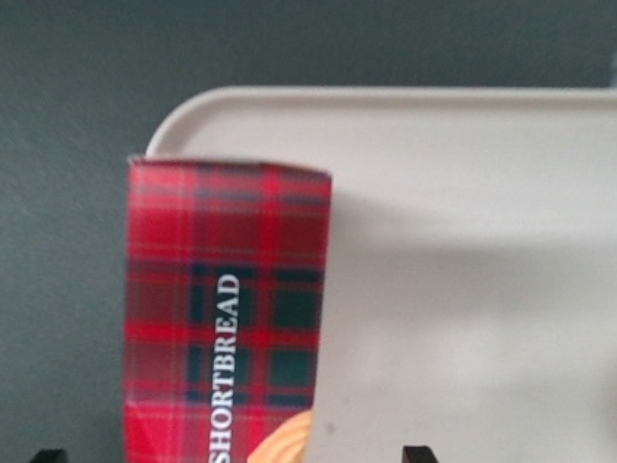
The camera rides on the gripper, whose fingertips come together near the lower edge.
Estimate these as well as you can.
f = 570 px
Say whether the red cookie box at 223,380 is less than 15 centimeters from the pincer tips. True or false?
True.
